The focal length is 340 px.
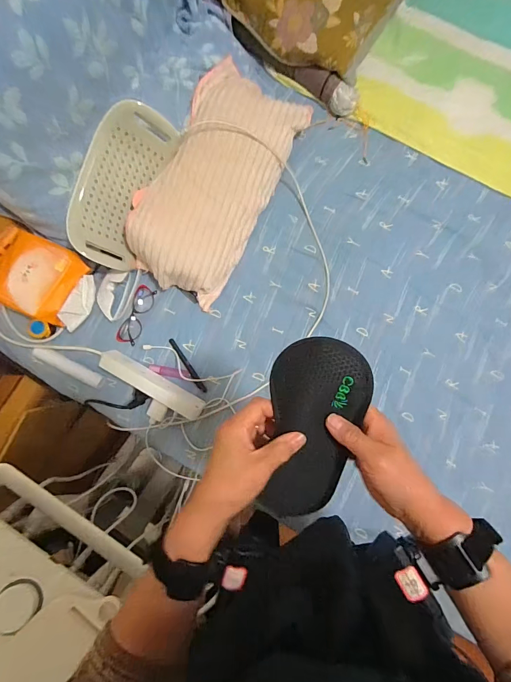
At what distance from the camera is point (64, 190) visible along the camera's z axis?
681 millimetres

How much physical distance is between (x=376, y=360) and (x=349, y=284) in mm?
184

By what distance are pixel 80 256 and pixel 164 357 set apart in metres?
0.27

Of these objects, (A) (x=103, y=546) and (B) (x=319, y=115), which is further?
(B) (x=319, y=115)

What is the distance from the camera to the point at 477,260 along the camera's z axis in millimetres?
796

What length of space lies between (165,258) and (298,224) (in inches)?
12.61

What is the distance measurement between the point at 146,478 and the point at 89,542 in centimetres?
61.5

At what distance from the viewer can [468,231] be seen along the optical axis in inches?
31.62

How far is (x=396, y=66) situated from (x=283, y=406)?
0.95m

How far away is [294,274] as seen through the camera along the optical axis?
2.606 ft

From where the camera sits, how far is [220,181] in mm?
724

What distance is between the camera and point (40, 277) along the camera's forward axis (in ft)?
2.31

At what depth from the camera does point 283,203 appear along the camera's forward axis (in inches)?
31.59

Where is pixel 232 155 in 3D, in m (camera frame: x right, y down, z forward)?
(-0.050, -0.394, 0.730)

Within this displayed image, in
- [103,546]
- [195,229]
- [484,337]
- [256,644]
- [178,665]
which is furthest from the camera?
[484,337]

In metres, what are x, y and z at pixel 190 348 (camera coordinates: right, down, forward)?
(-0.144, 0.016, 0.764)

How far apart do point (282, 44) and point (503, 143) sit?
572 mm

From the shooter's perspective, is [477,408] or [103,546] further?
[477,408]

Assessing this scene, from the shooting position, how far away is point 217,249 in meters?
0.72

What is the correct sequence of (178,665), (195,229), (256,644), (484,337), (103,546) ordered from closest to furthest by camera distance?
1. (178,665)
2. (256,644)
3. (103,546)
4. (195,229)
5. (484,337)

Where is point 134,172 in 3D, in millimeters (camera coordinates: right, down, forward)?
(-255, -357, 726)

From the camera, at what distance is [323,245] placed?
0.80m

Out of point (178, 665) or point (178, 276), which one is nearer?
point (178, 665)
